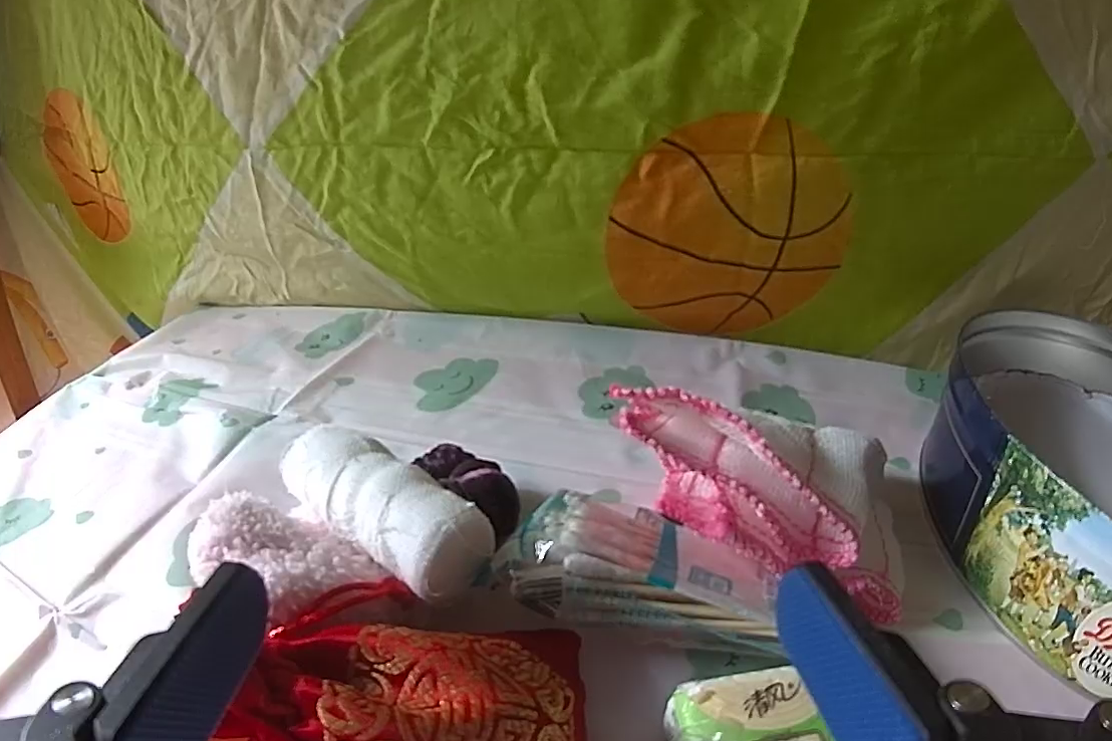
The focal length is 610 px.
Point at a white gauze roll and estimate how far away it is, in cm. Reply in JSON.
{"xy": [417, 528], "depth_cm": 17.5}
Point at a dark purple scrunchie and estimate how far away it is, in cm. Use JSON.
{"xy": [473, 478], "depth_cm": 22.9}
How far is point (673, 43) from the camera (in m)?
0.278
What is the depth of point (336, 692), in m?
0.126
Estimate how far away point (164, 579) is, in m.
0.217
